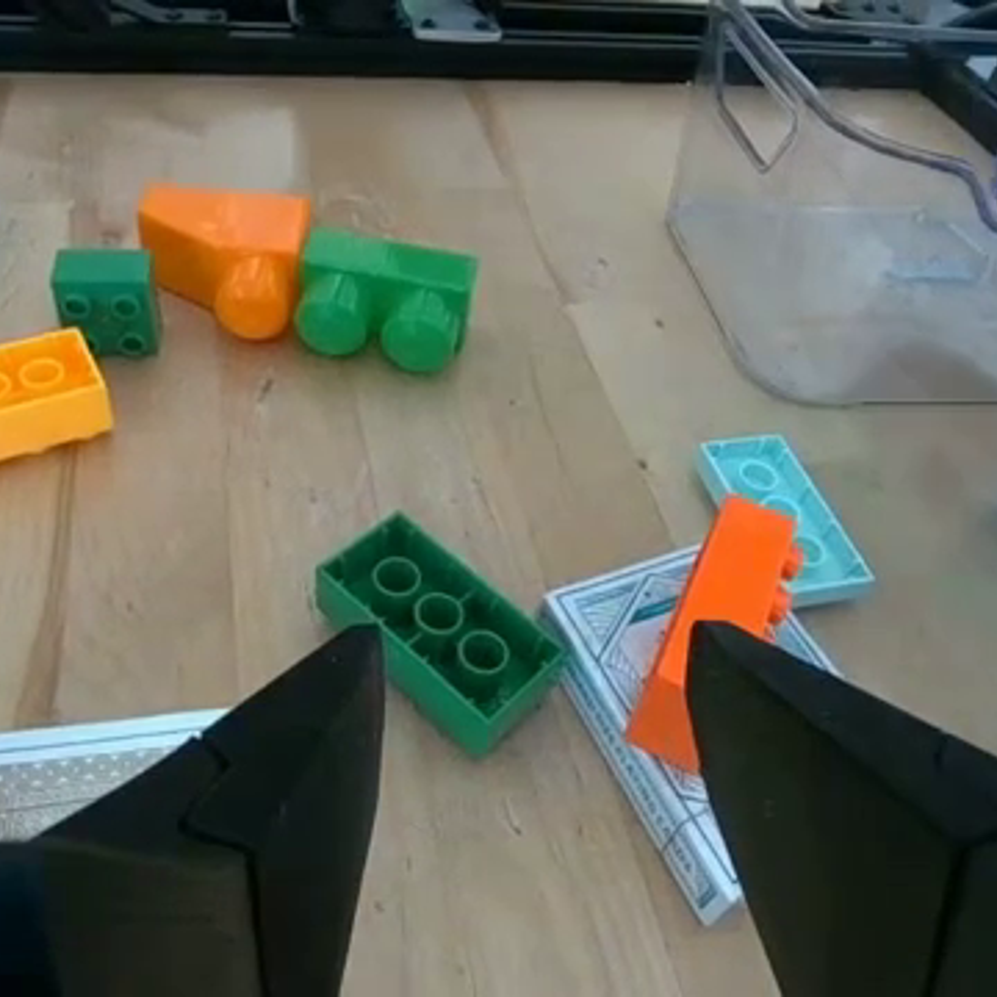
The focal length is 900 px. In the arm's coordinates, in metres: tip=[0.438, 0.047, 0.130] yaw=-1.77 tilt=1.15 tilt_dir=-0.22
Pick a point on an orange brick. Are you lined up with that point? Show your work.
Orange brick: at (225, 236)
Where the gripper would land, going straight down: (463, 987)
Gap right in the image ≈ -0.089 m
Gap up in the image ≈ 0.233 m
Image right, in the arm's axes = (cos(yaw), sin(yaw)) = (cos(-1.77), sin(-1.77)) = (-0.198, -0.980)
Image up, in the arm's axes = (-sin(yaw), cos(yaw)) = (0.980, -0.198)
Move = gap right × image right + gap up × image up = -0.089 × (-0.198, -0.980) + 0.233 × (0.980, -0.198) = (0.246, 0.041) m
New position = tip + move = (0.438, 0.047) + (0.246, 0.041) = (0.684, 0.088) m
Length of the move = √(0.246² + 0.041²) = 0.249 m
Lined up (within 0.02 m)? 0.249 ≥ 0.02, so no
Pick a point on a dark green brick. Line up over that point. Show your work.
Dark green brick: at (101, 278)
Where the gripper would land, going straight down: (463, 987)
Gap right in the image ≈ -0.125 m
Gap up in the image ≈ 0.199 m
Image right, in the arm's axes = (cos(yaw), sin(yaw)) = (cos(-1.77), sin(-1.77)) = (-0.198, -0.980)
Image up, in the arm's axes = (-sin(yaw), cos(yaw)) = (0.980, -0.198)
Move = gap right × image right + gap up × image up = -0.125 × (-0.198, -0.980) + 0.199 × (0.980, -0.198) = (0.220, 0.083) m
New position = tip + move = (0.438, 0.047) + (0.220, 0.083) = (0.658, 0.130) m
Length of the move = √(0.220² + 0.083²) = 0.235 m
Lined up before moving (within 0.02 m)? 0.235 ≥ 0.02, so no
